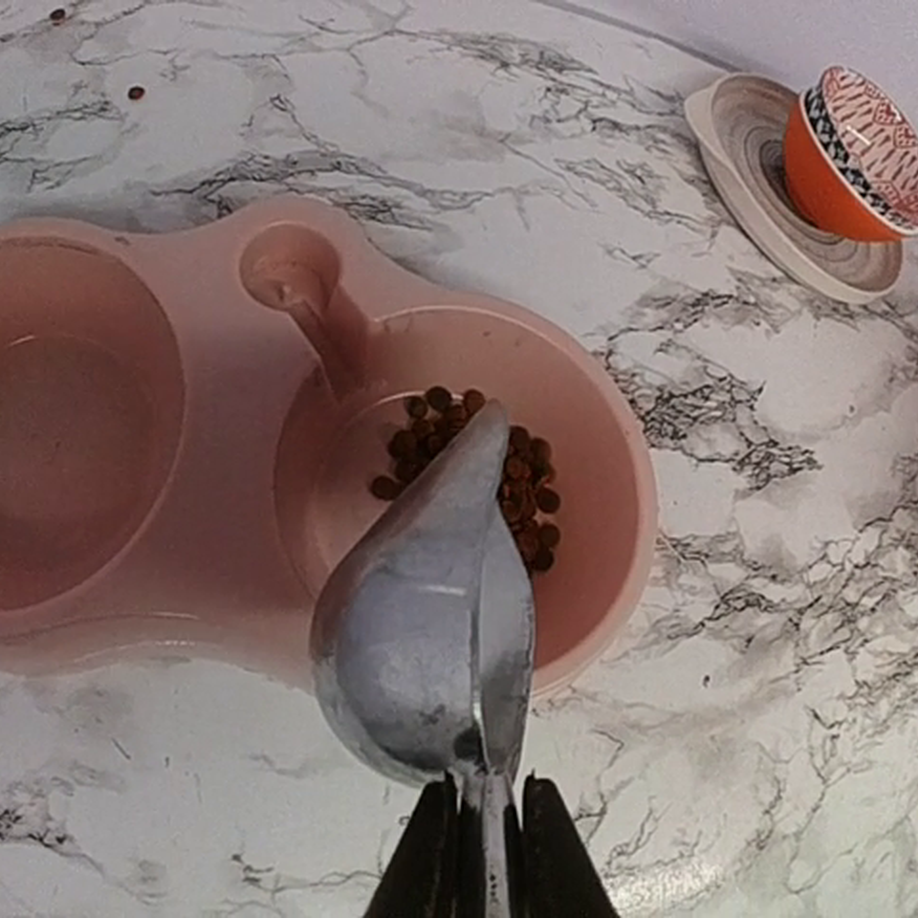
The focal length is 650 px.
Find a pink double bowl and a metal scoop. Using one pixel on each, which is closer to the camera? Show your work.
Pink double bowl: pixel (224, 574), depth ≈ 16.8 cm
Metal scoop: pixel (425, 641), depth ≈ 9.7 cm
Depths: 9.7 < 16.8
Answer: metal scoop
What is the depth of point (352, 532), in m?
0.224
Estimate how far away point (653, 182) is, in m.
0.341
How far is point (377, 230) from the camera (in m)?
0.271
